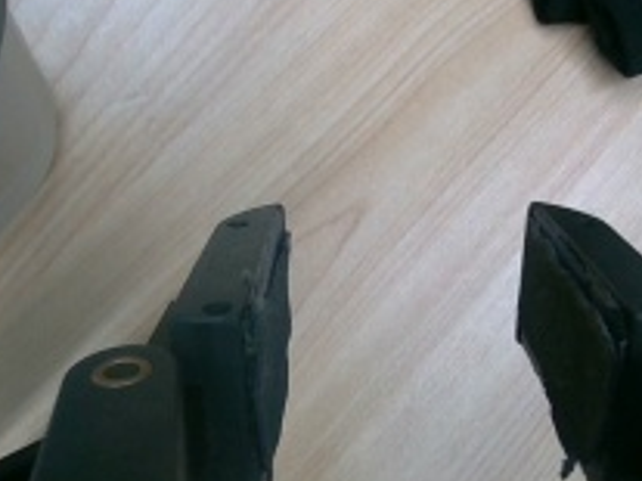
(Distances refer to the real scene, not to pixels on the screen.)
point-to-point distance pixel (144, 169)–pixel (209, 57) = 36 millimetres.
point-to-point distance pixel (556, 72)–pixel (237, 175) = 101 millimetres.
distance camera to pixel (231, 190) = 187 millimetres.
